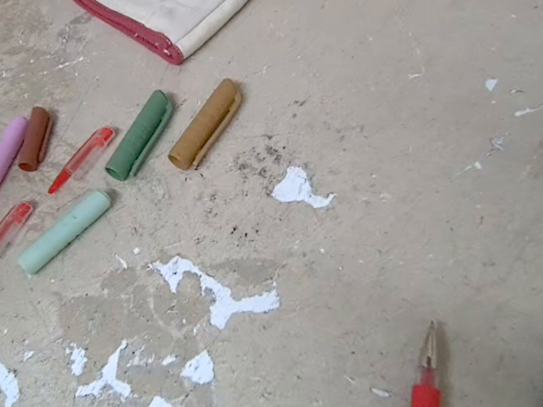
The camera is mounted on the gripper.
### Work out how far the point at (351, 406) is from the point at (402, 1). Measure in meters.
It's about 0.221 meters.

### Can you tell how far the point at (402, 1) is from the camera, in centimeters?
Roughly 33.1 centimeters.

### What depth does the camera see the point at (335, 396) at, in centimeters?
About 22.7 centimeters from the camera.

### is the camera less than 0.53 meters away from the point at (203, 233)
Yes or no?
yes

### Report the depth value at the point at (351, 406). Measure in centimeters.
The depth is 22.4 centimeters.

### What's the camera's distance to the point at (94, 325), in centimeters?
About 26.0 centimeters.

